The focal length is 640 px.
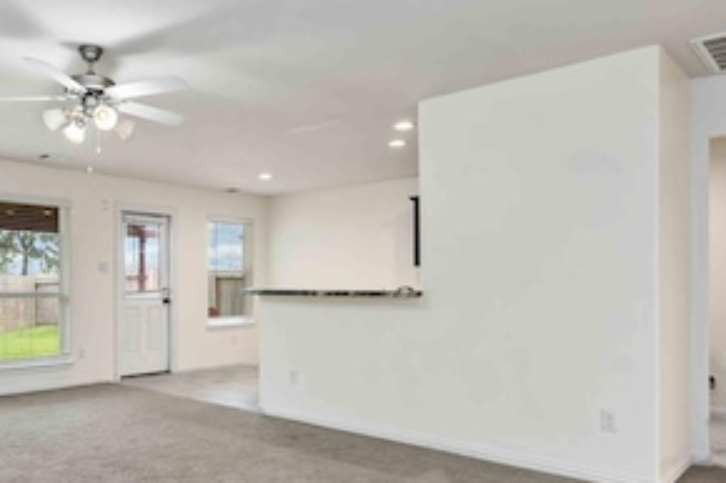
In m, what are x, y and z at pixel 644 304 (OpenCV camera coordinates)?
(1.42, 0.36, 3.87)

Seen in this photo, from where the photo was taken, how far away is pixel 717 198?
21.0 feet

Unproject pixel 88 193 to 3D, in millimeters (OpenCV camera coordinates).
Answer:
(-3097, -546, 6706)

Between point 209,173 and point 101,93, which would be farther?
point 209,173

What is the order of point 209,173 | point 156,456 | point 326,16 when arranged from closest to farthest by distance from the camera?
1. point 326,16
2. point 156,456
3. point 209,173

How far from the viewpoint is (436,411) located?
4.45 metres

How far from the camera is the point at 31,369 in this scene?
5920 mm

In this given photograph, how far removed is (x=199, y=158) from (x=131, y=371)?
2758 mm

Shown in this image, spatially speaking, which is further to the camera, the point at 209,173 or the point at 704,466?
the point at 209,173

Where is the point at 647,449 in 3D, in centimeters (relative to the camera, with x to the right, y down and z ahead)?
(144, 114, 380)

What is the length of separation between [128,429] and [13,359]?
2220mm

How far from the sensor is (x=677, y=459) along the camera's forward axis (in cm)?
413

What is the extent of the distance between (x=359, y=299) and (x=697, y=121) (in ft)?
7.64

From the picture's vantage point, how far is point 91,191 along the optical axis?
6.73 m

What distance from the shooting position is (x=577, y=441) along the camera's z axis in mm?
3981

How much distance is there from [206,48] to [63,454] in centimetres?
269

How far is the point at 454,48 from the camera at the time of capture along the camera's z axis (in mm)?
3776

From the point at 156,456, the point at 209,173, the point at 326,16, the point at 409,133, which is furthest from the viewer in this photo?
the point at 209,173

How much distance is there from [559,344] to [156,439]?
2.69m

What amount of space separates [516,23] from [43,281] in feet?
17.1

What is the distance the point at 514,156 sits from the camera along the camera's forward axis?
429 cm

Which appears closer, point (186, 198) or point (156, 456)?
point (156, 456)

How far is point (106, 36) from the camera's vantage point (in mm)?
3109
